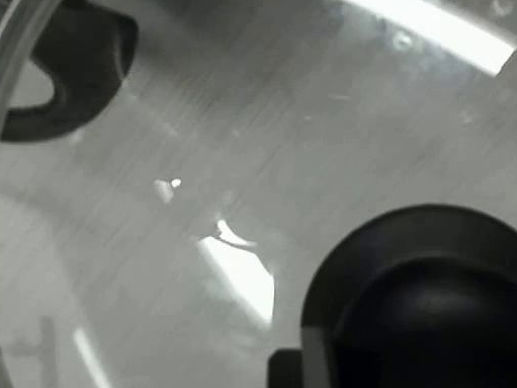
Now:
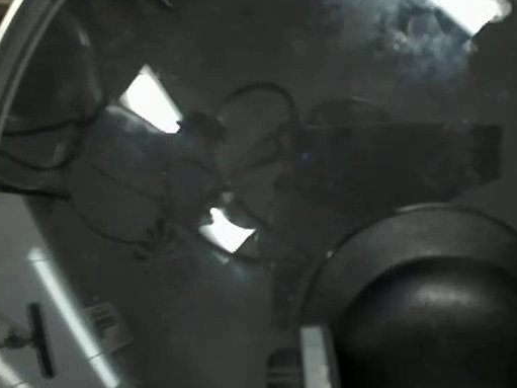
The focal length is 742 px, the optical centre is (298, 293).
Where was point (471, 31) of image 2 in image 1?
out of view
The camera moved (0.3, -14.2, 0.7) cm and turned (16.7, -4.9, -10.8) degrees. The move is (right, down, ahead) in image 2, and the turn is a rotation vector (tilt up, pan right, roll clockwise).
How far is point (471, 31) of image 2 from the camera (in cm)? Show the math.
Same point in image 1: out of view, so can't triangulate
Estimated depth ≈ 17.5 cm
